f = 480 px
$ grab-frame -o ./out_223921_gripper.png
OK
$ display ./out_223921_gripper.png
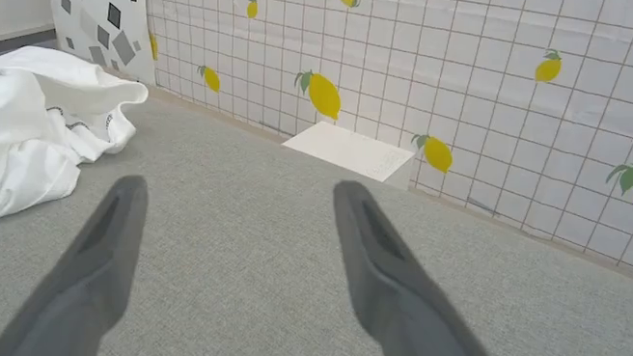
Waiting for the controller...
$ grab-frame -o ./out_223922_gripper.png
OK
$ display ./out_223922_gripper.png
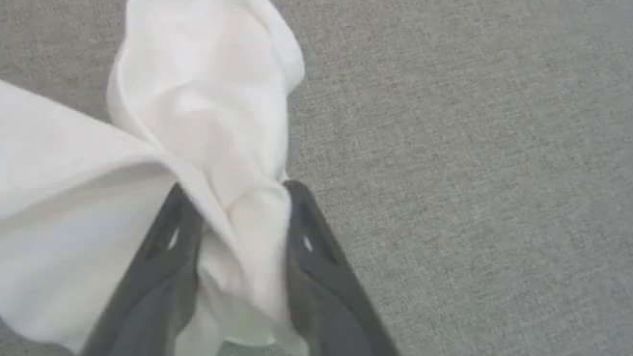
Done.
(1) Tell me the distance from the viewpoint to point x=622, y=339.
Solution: 16.6 cm.
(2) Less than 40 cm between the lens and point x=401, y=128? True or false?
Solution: True.
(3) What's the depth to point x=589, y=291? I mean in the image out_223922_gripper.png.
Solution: 16.7 cm.
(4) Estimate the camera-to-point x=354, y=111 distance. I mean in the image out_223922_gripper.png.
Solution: 16.4 cm.
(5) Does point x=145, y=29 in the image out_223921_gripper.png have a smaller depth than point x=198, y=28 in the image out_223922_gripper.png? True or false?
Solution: False.
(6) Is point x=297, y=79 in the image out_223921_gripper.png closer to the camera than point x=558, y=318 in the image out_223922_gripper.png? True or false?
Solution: False.
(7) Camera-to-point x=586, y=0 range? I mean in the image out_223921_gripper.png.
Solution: 73.5 cm.
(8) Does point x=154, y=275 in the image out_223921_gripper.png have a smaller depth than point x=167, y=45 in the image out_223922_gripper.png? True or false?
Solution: False.
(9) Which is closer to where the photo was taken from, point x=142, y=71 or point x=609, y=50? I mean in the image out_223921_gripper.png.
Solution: Point x=609, y=50.
